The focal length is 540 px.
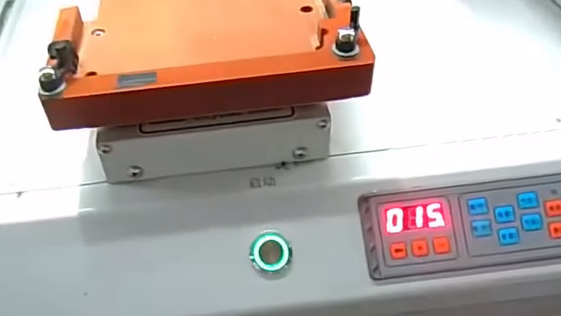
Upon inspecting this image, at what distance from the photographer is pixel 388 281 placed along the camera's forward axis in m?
0.29

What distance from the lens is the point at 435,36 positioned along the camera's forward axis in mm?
387

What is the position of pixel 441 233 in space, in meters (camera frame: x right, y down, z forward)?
(0.081, 0.038, 0.289)

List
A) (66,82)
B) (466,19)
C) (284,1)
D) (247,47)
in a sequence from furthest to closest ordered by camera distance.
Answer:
(466,19)
(284,1)
(247,47)
(66,82)

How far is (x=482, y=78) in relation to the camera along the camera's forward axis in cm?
36.3

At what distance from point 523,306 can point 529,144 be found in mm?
103

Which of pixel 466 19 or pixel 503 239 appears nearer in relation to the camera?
pixel 503 239

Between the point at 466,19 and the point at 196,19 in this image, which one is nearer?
the point at 196,19

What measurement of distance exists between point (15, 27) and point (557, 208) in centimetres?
38.2

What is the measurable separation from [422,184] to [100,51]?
0.18 m

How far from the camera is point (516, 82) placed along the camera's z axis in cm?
35.7

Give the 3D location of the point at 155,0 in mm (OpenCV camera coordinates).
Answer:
(-76, -95, 316)

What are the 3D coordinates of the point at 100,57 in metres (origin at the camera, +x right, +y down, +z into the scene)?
(-0.096, -0.053, 0.279)

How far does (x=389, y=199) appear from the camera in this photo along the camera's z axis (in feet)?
0.94

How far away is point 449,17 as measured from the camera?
39.8cm

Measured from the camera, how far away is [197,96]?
0.866 ft

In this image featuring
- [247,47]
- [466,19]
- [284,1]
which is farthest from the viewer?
[466,19]

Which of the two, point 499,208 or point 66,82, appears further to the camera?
point 499,208

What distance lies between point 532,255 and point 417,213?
0.202 feet

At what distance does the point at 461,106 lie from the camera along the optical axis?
34.6 cm

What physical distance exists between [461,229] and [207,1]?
19.0 cm

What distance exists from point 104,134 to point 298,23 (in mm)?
121

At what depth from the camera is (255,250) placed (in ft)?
0.91
